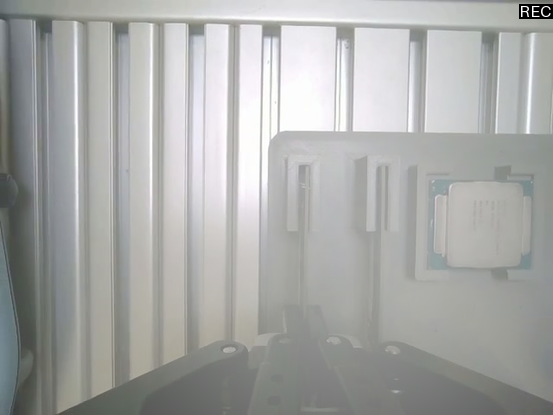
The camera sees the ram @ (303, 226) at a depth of 16 centimetres.
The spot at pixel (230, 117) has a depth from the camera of 18 centimetres.
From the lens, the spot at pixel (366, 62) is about 18 centimetres away.
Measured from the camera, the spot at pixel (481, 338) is 18 centimetres away.
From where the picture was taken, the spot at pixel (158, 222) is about 18 centimetres away.
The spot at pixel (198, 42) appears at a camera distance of 18 centimetres.
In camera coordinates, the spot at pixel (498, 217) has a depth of 17 centimetres.
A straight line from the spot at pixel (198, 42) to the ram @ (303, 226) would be 12 centimetres long.
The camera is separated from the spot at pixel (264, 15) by 18 centimetres.
